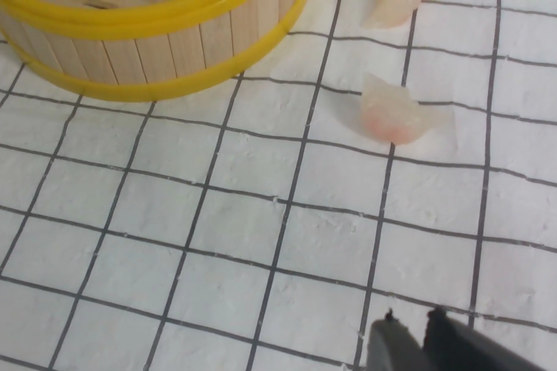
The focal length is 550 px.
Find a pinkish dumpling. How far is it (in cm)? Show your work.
Pixel: (397, 120)
Endpoints: (361, 101), (429, 129)
Span in pixels = √((429 - 361)² + (129 - 101)²) = 74 px
Physical span ≈ 3.9 cm
Depth = focal length × physical span / span in pixels = 550 × 3.9 / 74 = 29.0 cm
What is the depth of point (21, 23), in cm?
32.0
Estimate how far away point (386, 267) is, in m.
0.28
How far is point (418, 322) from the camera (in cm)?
27.0
